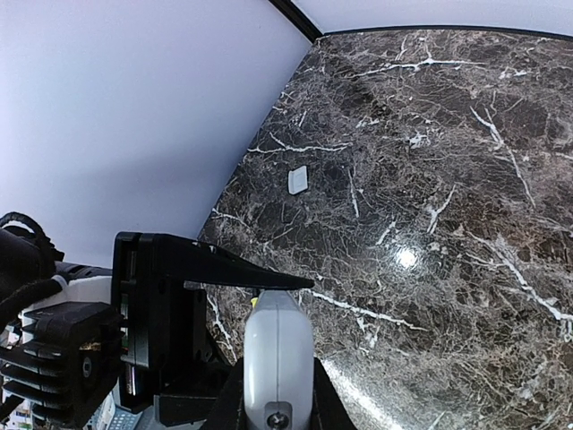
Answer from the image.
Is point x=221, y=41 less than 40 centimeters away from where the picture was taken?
no
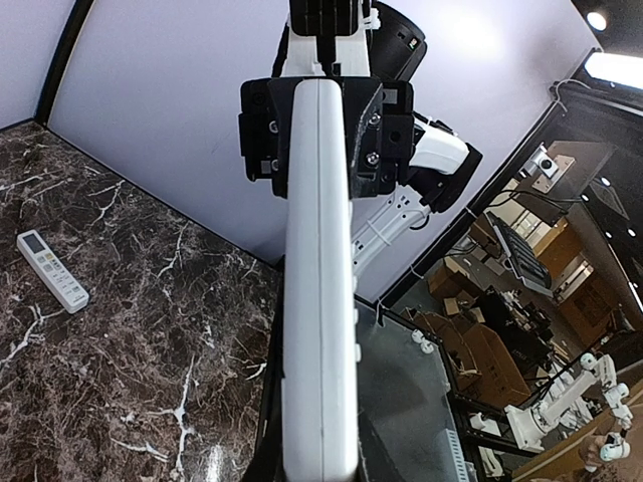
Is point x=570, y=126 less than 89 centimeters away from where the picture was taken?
yes
